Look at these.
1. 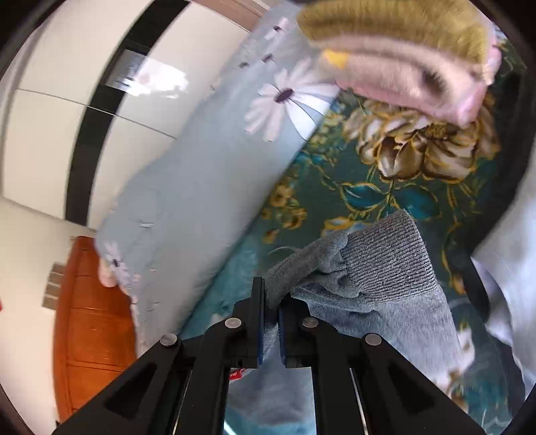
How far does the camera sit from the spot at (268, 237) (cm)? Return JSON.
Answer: {"estimate_cm": 33.9}
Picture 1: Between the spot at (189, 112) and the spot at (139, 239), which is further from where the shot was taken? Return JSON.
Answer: {"estimate": "spot at (189, 112)"}
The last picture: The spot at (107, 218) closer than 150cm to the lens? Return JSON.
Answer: {"estimate": true}
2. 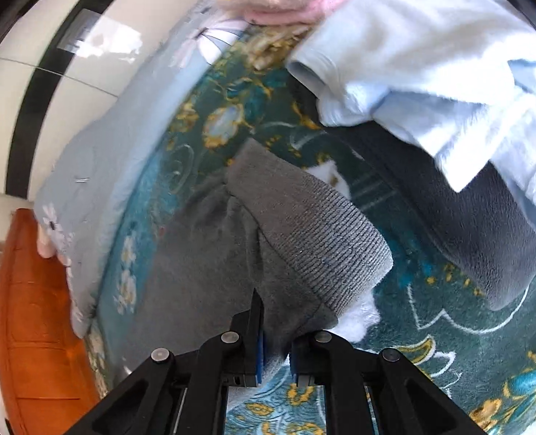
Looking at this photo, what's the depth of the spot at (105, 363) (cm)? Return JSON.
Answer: {"estimate_cm": 50.2}
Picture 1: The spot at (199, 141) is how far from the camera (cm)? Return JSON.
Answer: {"estimate_cm": 69.3}
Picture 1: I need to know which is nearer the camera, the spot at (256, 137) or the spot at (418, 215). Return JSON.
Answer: {"estimate": "spot at (418, 215)"}
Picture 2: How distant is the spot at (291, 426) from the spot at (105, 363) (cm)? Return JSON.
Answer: {"estimate_cm": 77.1}
